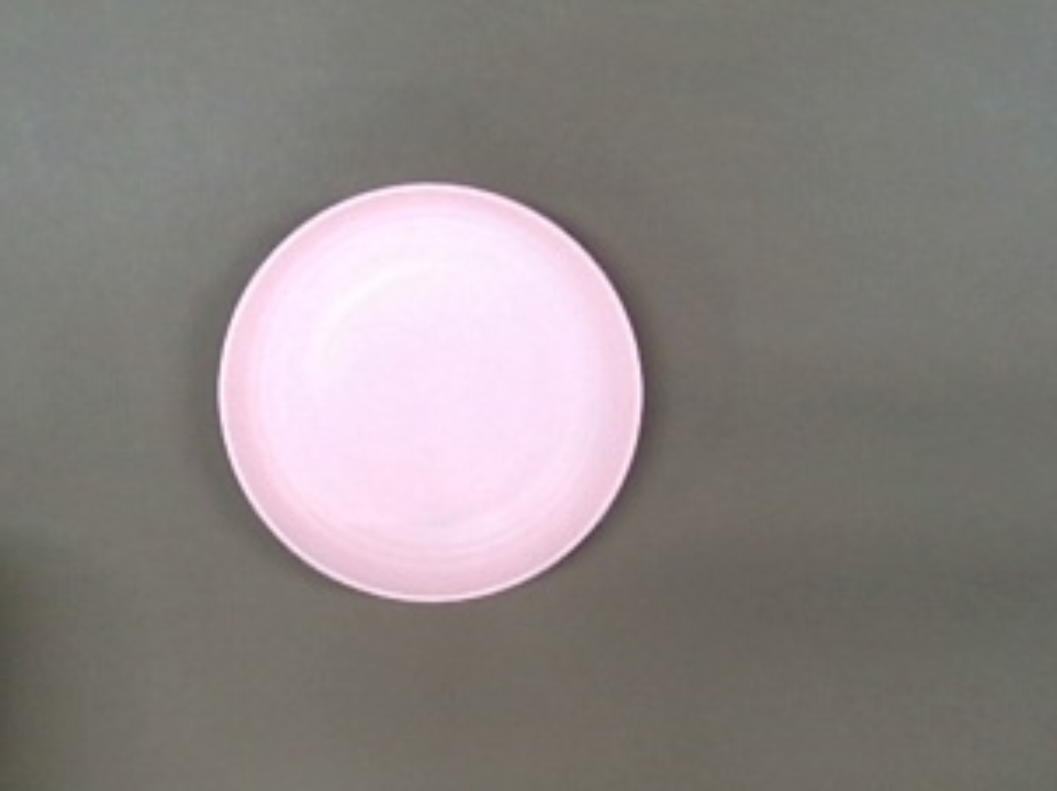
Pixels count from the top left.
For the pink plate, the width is 19.9 centimetres.
